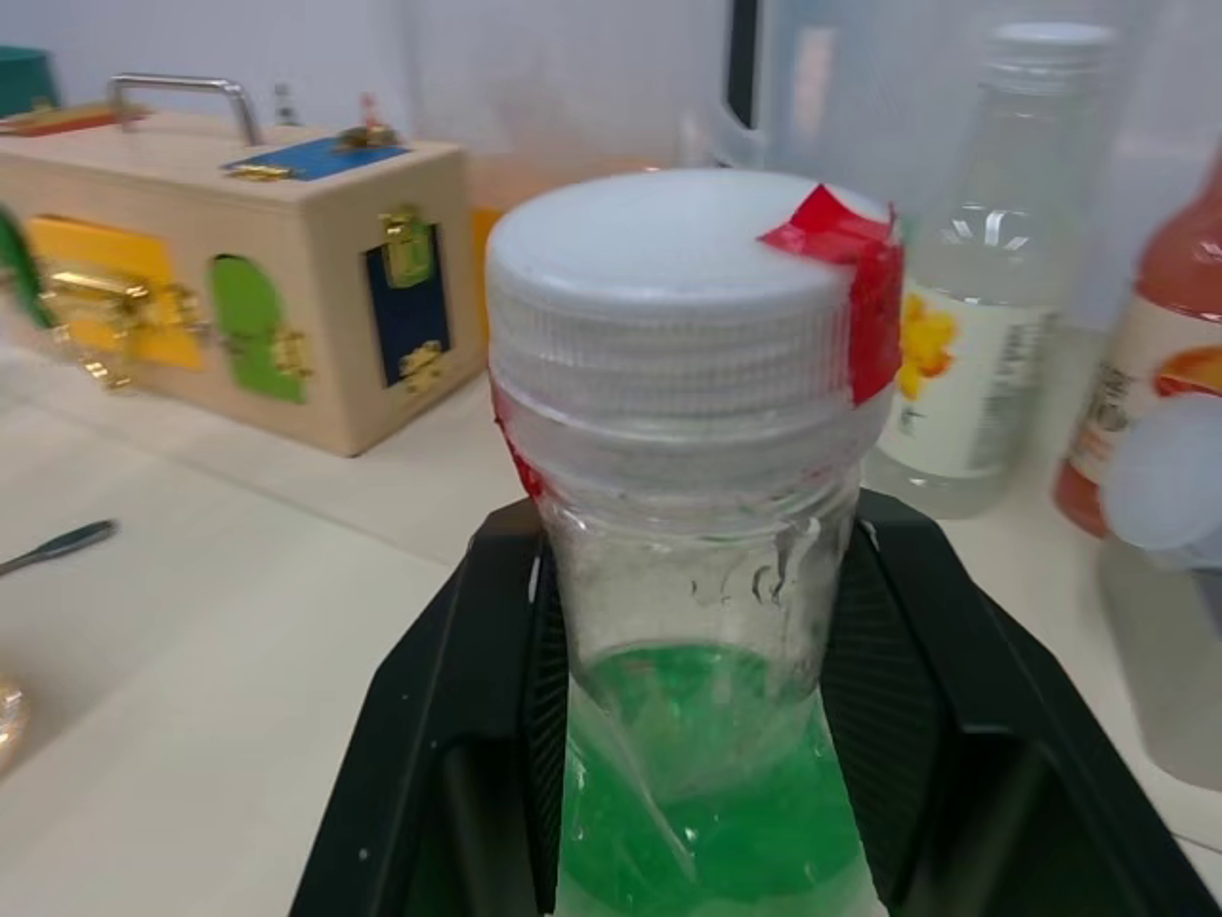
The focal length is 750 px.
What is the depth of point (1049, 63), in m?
0.253
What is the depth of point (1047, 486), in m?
0.353
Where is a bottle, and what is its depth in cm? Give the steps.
Location: (995, 243)
Endpoints: (914, 239), (1067, 287)
Apparent size = sqrt((1067 - 914)^2 + (287 - 239)^2) = 160 px
Physical size ≈ 6.0 cm
Depth = focal length * physical size / apparent size = 750 * 6.0 / 160 = 28.1 cm
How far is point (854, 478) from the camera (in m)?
0.069
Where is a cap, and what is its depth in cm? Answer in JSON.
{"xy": [669, 358], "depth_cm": 5.6}
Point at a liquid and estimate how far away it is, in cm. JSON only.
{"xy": [707, 801], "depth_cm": 9.1}
